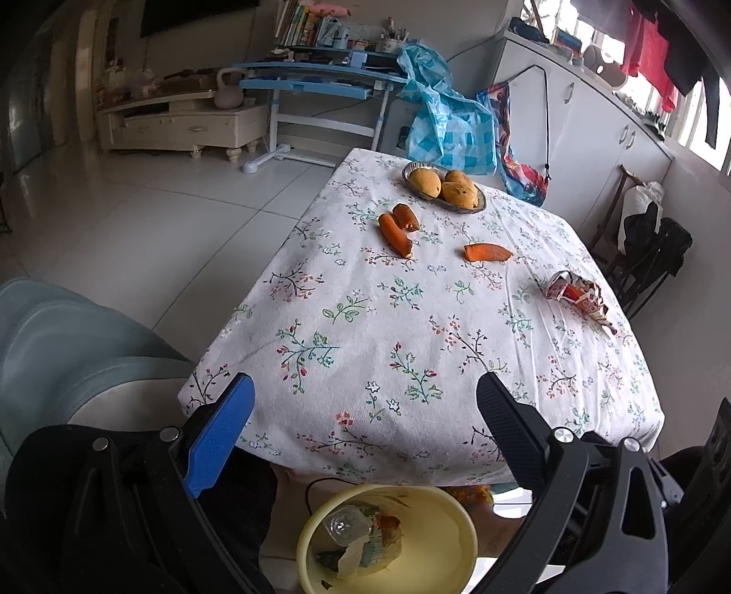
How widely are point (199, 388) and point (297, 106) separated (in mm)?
1625

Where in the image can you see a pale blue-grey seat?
(69, 347)

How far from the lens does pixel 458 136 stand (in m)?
1.030

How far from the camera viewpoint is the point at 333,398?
6.73 inches

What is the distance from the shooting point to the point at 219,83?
3.318 feet

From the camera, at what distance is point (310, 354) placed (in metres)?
0.190

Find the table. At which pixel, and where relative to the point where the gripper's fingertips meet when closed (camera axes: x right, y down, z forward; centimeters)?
[320, 292], offset (-3.5, -3.8, 10.0)

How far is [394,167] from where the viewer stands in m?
0.462

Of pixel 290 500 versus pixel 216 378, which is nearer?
pixel 216 378

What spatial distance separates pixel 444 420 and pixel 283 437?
0.368 feet

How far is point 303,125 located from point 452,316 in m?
1.579

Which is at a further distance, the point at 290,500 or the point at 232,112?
the point at 232,112

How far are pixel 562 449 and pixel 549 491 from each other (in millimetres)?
18

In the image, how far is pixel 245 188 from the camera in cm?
116.7

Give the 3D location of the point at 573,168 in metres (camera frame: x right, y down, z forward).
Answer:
(1.070, -0.658, 1.029)

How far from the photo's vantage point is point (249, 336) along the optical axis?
0.197 metres

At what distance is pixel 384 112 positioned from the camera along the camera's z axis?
3.712 feet

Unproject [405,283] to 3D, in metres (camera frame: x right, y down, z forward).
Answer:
(0.039, -0.013, 0.264)

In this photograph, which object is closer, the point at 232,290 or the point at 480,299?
the point at 480,299
